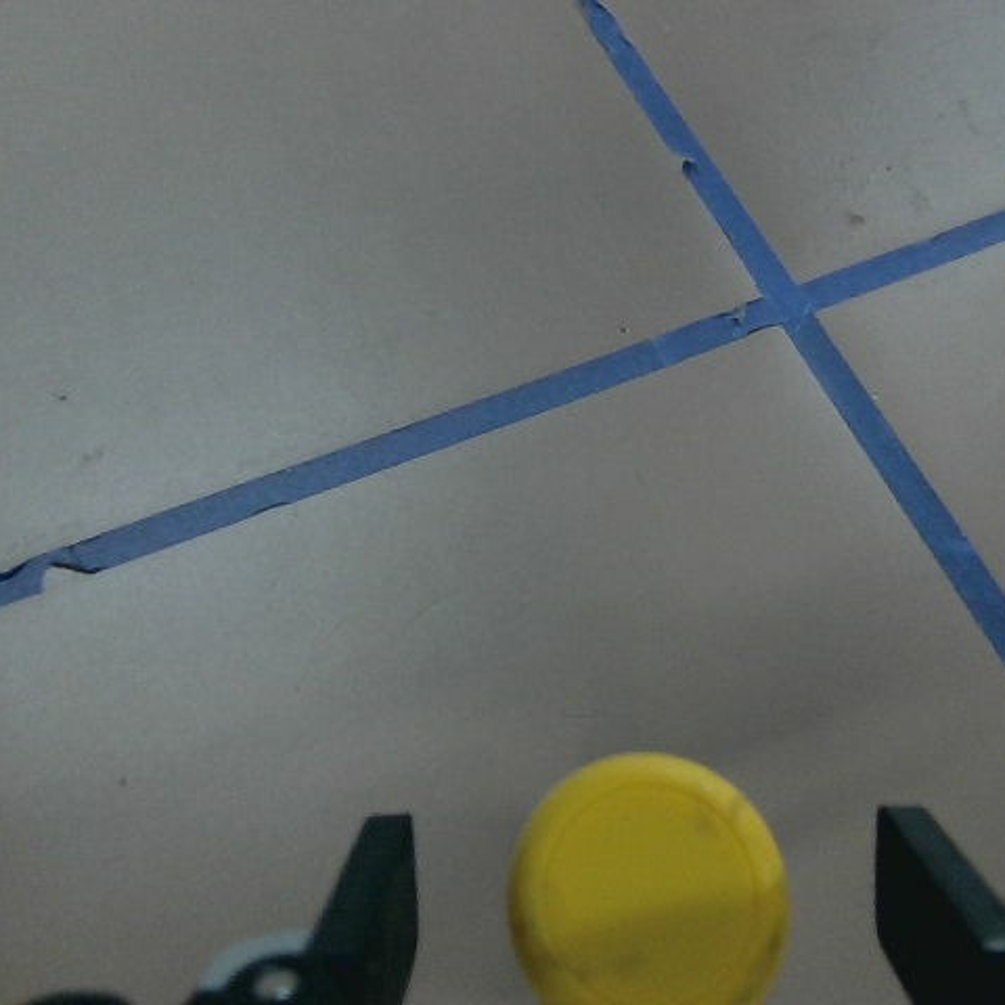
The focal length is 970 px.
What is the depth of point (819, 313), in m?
0.270
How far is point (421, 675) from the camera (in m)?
0.225
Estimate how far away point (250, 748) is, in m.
0.219
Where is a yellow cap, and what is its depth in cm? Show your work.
Position in the image: (645, 884)
Edges: (511, 879), (786, 879)
Apparent span = 786 − 511 = 275 px
Real span ≈ 3.8 cm
Distance from the camera = focal length × real span ÷ apparent span = 970 × 3.8 ÷ 275 = 13.4 cm
